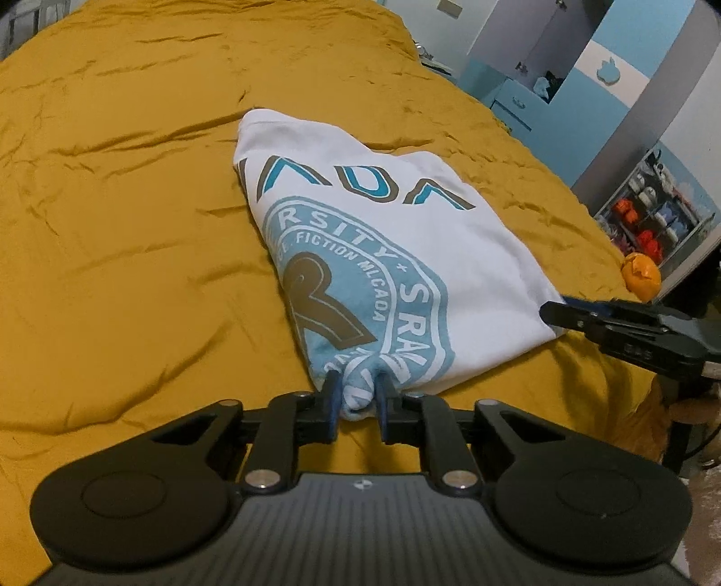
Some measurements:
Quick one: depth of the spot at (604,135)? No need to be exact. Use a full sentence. The depth of the spot at (604,135) is 1.26 meters.
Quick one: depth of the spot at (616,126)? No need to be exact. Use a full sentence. The depth of the spot at (616,126) is 1.19 meters.
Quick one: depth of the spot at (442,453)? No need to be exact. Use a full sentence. The depth of the spot at (442,453) is 0.07 meters.
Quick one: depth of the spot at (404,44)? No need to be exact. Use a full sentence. The depth of the spot at (404,44) is 1.25 meters.
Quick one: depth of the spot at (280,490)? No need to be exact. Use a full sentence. The depth of the spot at (280,490) is 0.06 meters.
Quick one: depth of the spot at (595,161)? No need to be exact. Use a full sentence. The depth of the spot at (595,161) is 1.37 meters.
